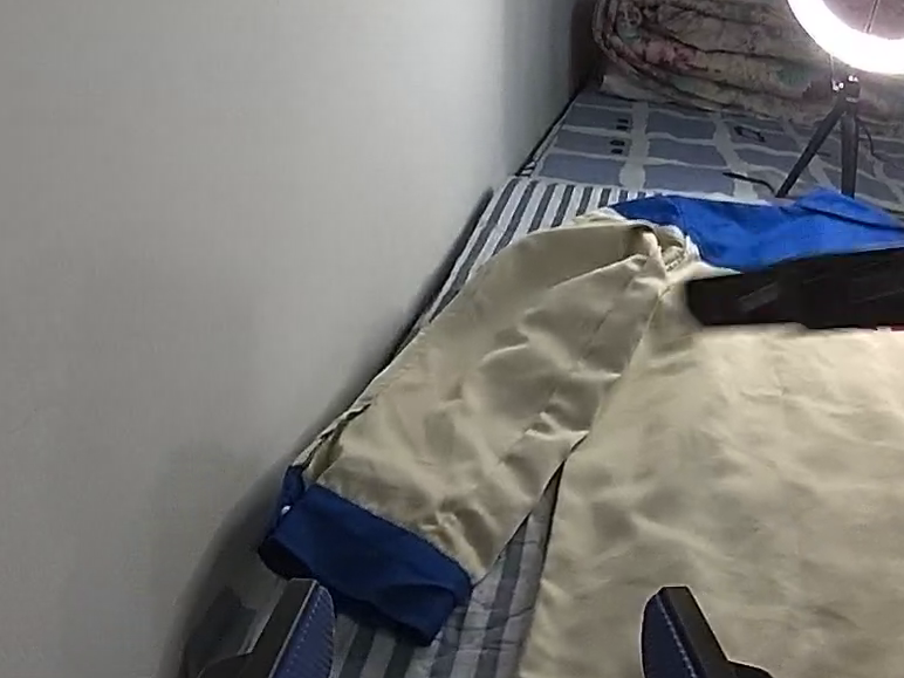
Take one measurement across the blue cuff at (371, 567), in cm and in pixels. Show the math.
Real span ≈ 10.8 cm
Edge pixels: (275, 514), (451, 612)
Span in the image = sqrt((451 - 275)^2 + (612 - 514)^2) = 201 px
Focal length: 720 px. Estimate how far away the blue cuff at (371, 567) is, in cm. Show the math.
Depth = focal length * real span / span in the image = 720 * 10.8 / 201 = 38.7 cm
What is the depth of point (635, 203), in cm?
73.4
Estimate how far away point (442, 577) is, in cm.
37.0
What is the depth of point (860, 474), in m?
0.440
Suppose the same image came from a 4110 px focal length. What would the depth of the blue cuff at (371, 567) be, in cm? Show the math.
Depth = focal length * real span / span in the image = 4110 * 10.8 / 201 = 220.8 cm
